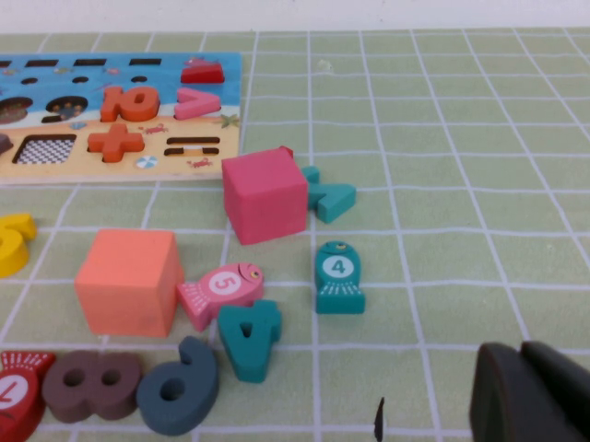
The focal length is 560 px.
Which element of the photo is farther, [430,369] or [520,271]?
[520,271]

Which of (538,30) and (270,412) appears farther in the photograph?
(538,30)

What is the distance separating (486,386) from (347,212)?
228 mm

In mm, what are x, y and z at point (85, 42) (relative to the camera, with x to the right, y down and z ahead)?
(-186, -170, 516)

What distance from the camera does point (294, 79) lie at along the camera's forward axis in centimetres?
46.1

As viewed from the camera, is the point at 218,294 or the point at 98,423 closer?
the point at 98,423

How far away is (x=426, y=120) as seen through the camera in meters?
0.41

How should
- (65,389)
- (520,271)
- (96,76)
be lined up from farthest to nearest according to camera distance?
1. (96,76)
2. (520,271)
3. (65,389)

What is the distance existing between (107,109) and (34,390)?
22.8cm

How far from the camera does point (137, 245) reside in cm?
25.4

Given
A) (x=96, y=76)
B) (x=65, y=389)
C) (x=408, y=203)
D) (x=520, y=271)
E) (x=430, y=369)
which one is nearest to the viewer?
(x=65, y=389)

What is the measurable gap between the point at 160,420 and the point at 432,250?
16.9cm

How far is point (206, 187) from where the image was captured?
34.7 cm

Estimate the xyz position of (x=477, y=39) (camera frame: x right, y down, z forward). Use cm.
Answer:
(17.8, -17.7, 52.6)

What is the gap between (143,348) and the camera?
254 mm

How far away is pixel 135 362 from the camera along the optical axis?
0.23m

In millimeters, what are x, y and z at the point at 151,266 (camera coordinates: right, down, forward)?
(-59, 17, 244)

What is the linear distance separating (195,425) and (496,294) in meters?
0.16

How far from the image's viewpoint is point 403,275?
0.954 ft

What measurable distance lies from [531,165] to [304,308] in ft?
0.65

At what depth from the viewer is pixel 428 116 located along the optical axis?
0.42m

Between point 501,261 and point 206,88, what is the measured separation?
259mm

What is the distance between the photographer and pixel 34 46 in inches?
20.01
